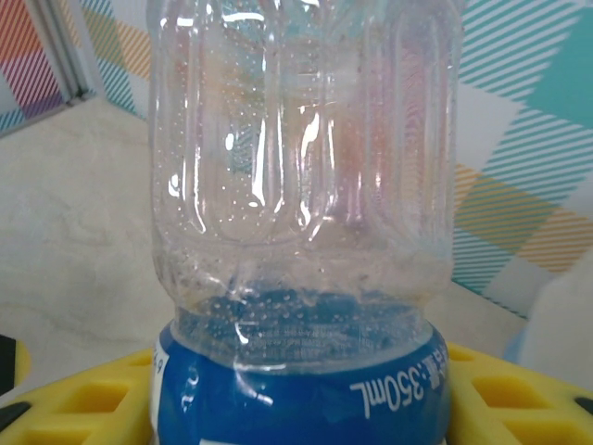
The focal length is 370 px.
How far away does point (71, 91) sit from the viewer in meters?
0.765

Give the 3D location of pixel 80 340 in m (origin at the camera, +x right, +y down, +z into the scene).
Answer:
(-0.241, 0.133, 0.409)

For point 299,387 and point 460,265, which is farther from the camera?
point 460,265

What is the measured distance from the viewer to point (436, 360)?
0.066m

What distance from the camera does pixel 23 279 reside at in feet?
1.483

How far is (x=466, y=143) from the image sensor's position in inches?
16.03

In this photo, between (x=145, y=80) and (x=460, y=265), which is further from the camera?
(x=145, y=80)

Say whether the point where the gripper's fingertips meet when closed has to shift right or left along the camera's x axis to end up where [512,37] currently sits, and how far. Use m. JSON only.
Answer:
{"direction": "right", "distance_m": 0.199}

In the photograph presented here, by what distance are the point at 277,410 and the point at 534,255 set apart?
19.84 inches

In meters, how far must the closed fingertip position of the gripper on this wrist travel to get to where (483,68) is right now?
0.372

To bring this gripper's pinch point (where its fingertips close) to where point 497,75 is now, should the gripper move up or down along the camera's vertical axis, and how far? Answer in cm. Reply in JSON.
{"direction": "up", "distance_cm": 18.0}

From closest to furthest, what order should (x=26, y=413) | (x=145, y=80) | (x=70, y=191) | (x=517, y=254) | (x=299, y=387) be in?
(x=299, y=387), (x=26, y=413), (x=517, y=254), (x=70, y=191), (x=145, y=80)

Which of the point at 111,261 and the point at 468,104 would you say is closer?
the point at 468,104

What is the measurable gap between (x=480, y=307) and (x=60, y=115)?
0.785m

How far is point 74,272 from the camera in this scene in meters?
0.466

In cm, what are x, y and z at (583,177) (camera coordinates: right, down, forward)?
(29.4, -4.7, 36.4)

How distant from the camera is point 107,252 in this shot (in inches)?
19.33

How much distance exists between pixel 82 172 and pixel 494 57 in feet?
1.938

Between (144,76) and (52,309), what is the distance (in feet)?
1.391

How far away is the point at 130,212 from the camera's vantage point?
1.776ft

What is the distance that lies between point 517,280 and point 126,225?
0.544 meters

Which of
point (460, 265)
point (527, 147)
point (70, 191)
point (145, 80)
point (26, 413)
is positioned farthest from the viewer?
point (145, 80)

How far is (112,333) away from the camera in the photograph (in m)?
0.419

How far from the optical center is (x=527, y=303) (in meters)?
0.488

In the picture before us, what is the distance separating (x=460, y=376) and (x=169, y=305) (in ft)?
1.405

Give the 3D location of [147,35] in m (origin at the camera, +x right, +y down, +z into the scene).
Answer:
(-0.232, -0.302, 0.579)

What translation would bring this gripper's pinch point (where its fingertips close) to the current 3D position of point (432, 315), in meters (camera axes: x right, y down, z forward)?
(0.183, 0.086, 0.385)
